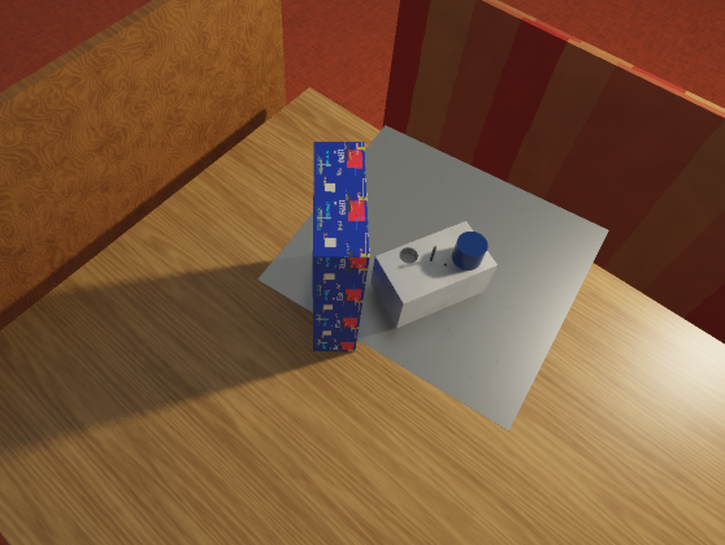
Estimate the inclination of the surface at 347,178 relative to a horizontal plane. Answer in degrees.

0

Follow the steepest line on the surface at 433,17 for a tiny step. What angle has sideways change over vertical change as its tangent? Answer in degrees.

0

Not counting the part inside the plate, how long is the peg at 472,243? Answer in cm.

3.6

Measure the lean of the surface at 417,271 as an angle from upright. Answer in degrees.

90

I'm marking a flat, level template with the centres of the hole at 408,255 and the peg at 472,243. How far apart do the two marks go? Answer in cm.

8.3

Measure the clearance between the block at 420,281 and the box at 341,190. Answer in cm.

2.7

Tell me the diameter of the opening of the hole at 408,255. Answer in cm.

2.7

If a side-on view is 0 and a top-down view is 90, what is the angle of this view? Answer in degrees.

59

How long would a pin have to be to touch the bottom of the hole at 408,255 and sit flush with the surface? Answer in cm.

1.6

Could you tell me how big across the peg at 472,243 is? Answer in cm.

4.3

